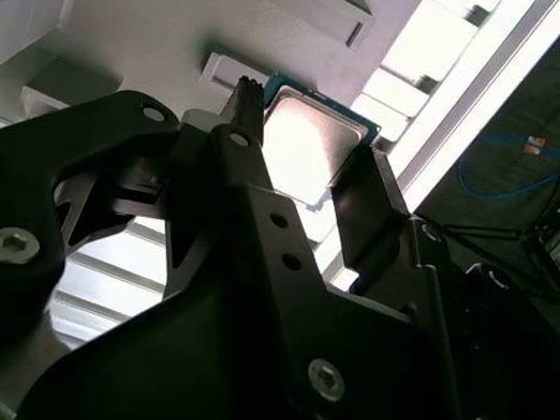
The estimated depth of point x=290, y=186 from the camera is 16.0 cm.
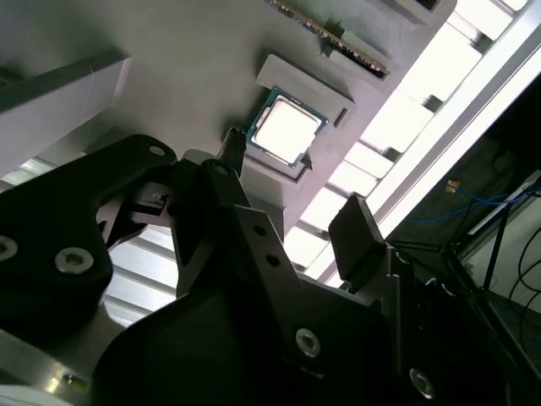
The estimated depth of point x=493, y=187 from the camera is 120.5 cm.
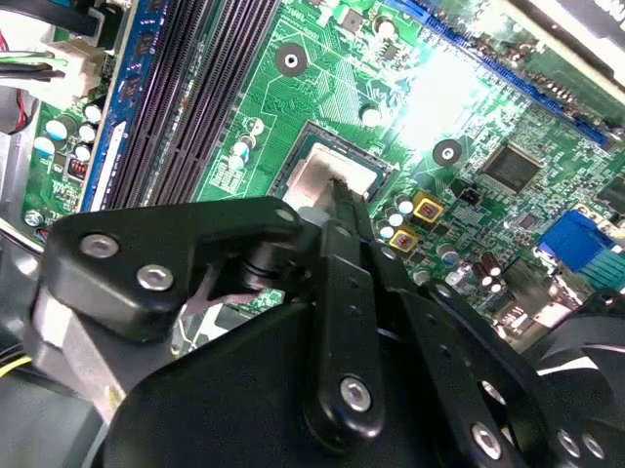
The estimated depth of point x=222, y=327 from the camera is 19.2 cm.
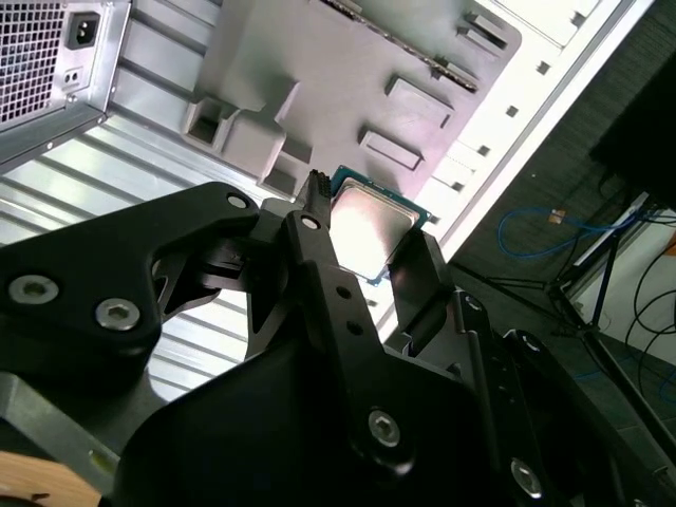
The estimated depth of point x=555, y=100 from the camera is 35.6 cm.
